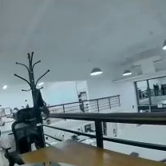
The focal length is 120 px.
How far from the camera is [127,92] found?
25.347ft

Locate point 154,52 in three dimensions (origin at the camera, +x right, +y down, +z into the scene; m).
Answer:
(3.759, -1.651, 6.328)

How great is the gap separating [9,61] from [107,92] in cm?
519.7

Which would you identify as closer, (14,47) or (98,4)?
(98,4)

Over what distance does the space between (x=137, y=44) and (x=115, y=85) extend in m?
2.46

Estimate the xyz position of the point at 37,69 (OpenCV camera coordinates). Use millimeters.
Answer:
(-1863, -592, 4807)

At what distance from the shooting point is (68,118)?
1460mm

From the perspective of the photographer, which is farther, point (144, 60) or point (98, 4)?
point (144, 60)

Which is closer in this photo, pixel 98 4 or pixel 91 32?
pixel 98 4

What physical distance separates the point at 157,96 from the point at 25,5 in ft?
25.24

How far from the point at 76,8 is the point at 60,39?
1.57 meters

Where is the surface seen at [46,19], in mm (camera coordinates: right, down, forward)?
(-976, -1923, 3382)

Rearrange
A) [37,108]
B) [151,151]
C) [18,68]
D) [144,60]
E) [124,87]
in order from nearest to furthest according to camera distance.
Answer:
1. [37,108]
2. [151,151]
3. [18,68]
4. [144,60]
5. [124,87]

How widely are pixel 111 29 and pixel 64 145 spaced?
4.58 metres

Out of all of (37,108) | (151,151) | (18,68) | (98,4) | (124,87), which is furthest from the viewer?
(124,87)

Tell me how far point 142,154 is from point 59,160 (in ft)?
6.95

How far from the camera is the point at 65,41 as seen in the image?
16.047 ft

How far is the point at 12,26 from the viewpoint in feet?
10.23

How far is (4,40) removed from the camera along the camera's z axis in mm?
3539

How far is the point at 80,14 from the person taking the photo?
352.4 centimetres

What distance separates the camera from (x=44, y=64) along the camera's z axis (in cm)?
518.0

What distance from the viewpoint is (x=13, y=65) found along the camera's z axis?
169.92 inches

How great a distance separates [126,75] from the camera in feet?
23.71
